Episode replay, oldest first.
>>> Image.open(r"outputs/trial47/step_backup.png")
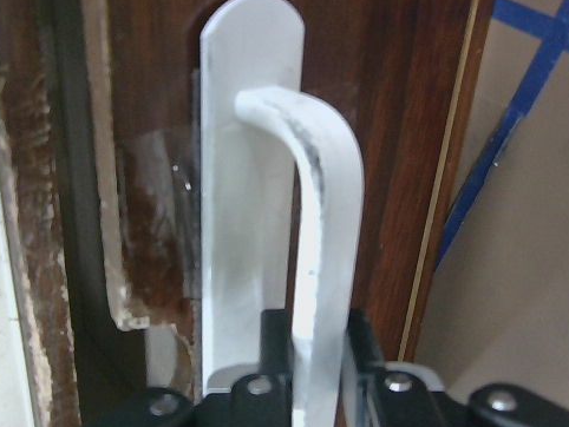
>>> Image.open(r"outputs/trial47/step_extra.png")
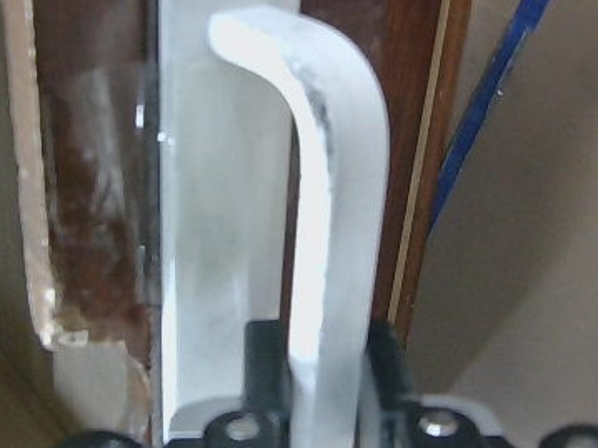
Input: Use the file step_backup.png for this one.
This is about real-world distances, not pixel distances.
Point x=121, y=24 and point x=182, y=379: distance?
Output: around 3.9 in
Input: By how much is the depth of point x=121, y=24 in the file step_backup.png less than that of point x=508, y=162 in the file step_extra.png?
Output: 6.9 in
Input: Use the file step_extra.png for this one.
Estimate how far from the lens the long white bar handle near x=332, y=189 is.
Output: around 4.8 in
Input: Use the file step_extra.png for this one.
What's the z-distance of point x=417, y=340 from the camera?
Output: around 13.9 in
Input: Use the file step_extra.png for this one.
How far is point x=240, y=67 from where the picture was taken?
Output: around 5.4 in
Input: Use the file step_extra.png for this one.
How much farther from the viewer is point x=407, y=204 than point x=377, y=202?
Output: around 7.0 in
